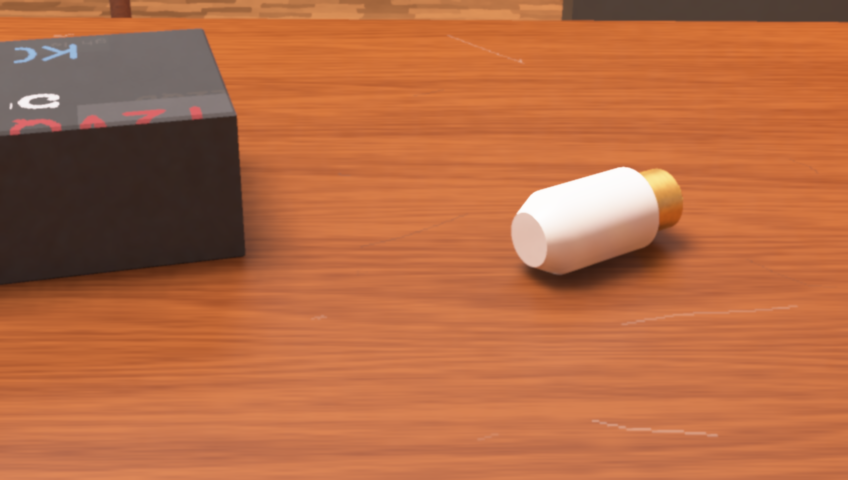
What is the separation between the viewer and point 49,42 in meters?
0.334

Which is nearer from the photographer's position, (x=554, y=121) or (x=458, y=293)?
(x=458, y=293)

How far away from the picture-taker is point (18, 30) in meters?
0.478

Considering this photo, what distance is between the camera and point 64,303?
11.17 inches

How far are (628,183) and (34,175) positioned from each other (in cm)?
14.8

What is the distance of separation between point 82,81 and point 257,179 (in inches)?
2.54

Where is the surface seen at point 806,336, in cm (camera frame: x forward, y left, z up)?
(27.6, -9.1, -2.3)

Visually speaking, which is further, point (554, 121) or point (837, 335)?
point (554, 121)

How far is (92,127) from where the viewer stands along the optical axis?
0.915ft

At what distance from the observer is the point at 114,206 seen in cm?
28.9

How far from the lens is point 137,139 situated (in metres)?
0.283

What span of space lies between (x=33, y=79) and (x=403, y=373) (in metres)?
0.131

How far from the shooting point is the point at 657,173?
1.021ft

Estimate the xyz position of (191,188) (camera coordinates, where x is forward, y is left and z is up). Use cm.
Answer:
(29.3, 5.9, 1.3)

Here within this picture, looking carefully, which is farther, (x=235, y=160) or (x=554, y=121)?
(x=554, y=121)

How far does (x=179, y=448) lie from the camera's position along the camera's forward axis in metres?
0.234

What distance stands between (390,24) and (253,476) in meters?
0.301

